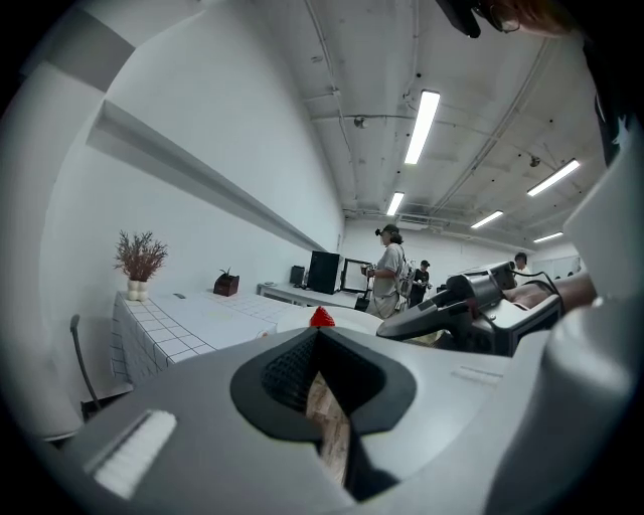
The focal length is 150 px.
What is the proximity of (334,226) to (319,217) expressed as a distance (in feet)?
3.906

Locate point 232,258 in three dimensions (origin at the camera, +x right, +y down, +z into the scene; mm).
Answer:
(-684, 11, 1104)

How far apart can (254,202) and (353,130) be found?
2013 mm

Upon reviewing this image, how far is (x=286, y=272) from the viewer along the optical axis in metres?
2.020

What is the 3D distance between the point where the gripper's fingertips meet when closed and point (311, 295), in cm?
138.4

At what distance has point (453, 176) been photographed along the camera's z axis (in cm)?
233.9

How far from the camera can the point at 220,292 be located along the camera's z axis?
30.87 inches

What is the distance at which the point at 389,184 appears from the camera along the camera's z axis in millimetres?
3119

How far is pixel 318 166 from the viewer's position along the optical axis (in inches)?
82.72

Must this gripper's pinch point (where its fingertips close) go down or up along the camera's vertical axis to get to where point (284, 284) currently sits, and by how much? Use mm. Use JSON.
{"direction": "down", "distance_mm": 298}

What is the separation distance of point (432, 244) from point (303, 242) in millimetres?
4527

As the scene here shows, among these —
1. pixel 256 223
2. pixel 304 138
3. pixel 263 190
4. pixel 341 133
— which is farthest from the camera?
pixel 341 133

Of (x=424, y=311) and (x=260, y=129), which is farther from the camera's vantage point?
(x=260, y=129)

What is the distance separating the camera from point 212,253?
91.8 centimetres

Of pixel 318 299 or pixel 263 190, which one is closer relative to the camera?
pixel 263 190

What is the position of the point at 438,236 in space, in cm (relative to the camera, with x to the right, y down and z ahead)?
(404.8, -67.8, 440.4)

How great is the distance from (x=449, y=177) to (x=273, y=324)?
12.992ft

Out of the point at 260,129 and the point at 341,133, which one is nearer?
the point at 260,129

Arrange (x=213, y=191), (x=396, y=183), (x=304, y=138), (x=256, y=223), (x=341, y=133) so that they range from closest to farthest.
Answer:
(x=213, y=191)
(x=256, y=223)
(x=304, y=138)
(x=341, y=133)
(x=396, y=183)

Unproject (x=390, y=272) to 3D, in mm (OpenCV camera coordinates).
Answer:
(797, 174, 1604)

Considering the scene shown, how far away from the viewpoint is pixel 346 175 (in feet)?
9.499

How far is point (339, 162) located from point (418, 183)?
6.282ft

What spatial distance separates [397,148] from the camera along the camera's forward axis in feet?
6.832

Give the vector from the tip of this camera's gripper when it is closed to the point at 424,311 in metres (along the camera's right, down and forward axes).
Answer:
(0.103, 0.005, 0.028)

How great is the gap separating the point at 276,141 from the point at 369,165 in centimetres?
221.5

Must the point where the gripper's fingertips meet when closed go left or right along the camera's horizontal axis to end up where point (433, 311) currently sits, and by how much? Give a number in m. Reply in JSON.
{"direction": "right", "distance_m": 0.109}

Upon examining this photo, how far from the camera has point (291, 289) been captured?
63.48 inches
